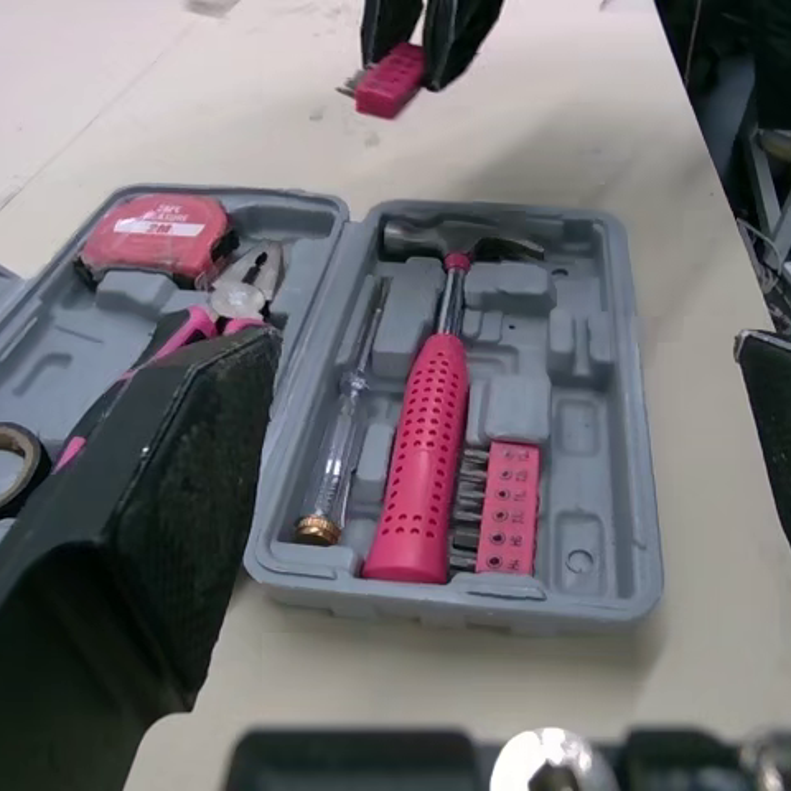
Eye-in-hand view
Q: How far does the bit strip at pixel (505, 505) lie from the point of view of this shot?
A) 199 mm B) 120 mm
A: A
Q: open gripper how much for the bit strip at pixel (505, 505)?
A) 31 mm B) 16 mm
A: B
